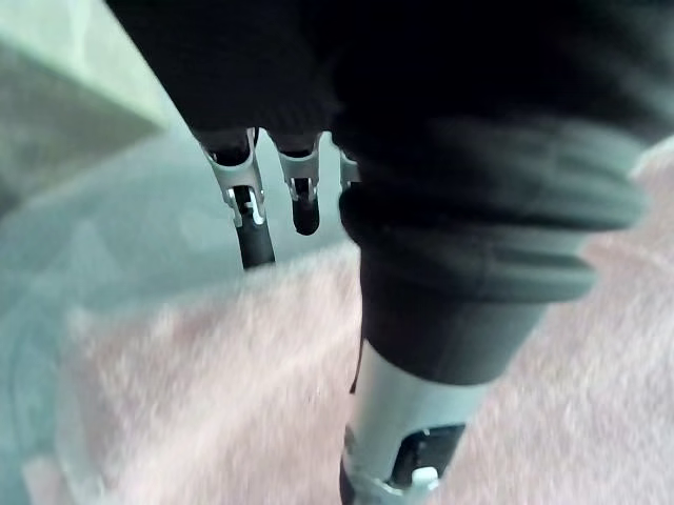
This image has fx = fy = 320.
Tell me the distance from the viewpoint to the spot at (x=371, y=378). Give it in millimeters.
82 mm

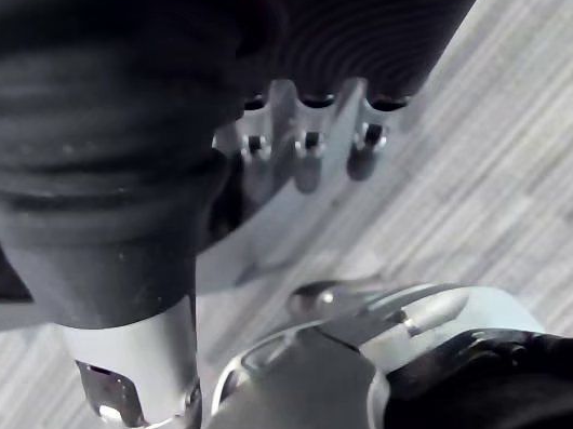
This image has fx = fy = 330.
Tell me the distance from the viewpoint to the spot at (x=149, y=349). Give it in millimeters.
68 mm

